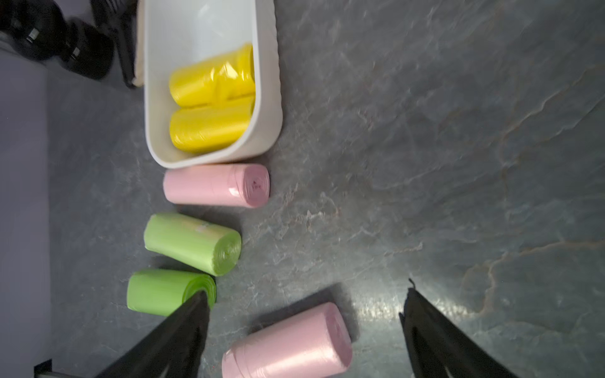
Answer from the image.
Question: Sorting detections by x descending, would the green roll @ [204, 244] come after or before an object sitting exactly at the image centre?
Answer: after

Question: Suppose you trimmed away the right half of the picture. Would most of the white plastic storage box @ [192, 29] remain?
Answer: yes

